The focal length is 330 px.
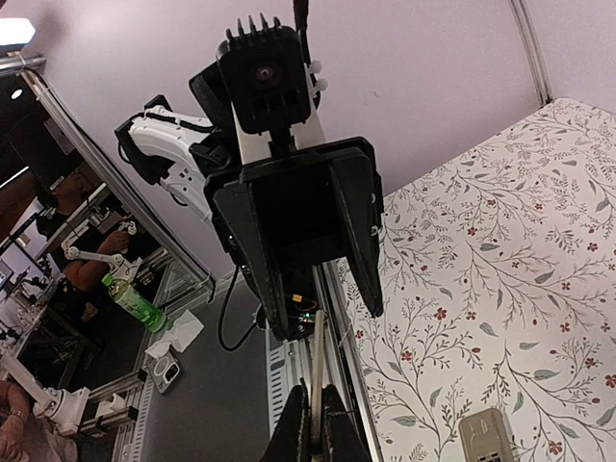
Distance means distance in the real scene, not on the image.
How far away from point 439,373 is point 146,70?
736 mm

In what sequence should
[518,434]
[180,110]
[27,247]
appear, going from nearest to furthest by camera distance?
[518,434], [180,110], [27,247]

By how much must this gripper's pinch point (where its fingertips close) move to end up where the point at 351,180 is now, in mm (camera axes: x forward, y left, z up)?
(65, -19, 76)

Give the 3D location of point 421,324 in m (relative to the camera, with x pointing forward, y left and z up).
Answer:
(0.437, -0.159, -0.137)

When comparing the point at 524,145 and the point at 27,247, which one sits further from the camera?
the point at 27,247

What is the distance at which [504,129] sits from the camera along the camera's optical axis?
653 mm

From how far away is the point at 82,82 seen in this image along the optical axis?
54.5 cm

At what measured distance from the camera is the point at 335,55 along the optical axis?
60.5 centimetres

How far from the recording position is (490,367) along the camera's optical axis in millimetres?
332

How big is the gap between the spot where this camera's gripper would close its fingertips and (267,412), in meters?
0.437

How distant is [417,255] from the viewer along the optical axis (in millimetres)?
541

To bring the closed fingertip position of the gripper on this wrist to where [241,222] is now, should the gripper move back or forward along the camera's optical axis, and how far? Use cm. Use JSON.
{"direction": "forward", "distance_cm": 5.8}

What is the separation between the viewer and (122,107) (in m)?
0.592

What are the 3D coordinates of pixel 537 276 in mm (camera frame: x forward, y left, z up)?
(375, -315, -66)

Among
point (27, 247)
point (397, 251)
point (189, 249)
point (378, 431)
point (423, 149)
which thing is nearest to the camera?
point (378, 431)

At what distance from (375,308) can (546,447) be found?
0.995ft

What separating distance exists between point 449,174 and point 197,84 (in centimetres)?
57.6

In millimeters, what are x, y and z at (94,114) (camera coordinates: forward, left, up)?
(585, 471, 252)

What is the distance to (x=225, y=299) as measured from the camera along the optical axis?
2.454 feet

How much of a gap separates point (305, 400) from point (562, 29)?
835 millimetres

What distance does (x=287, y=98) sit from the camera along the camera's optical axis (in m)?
0.141

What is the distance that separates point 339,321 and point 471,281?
22.3 cm

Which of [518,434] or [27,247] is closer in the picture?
[518,434]

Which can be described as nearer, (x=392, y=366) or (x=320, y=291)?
(x=392, y=366)

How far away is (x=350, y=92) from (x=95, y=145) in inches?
22.78

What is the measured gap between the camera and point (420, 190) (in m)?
0.670

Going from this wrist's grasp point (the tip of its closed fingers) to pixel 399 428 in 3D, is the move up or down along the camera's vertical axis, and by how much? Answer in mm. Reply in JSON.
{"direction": "down", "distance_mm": 190}
